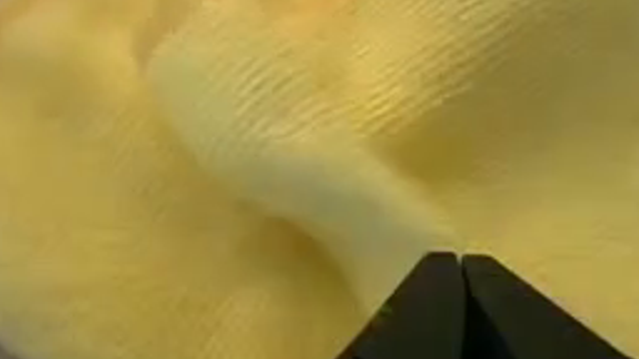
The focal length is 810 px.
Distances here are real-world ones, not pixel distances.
Tell me how far it is between point [435, 265] and point [78, 275].
8 cm
Tell me how far it is between point [590, 155] and point [188, 272].
8 cm
Tell me how far it is between point [51, 190] and point [580, 347].
11 cm
Which lies at a shorter distance from the camera: point [188, 272] or point [580, 347]?
point [580, 347]
From the camera, how far is point [435, 265]?
10 cm
In this image, is point [590, 155] over 9.5 cm away from the camera? Reply YES or NO.
YES
In this picture, how far from the camera is point [51, 190]?
16 cm
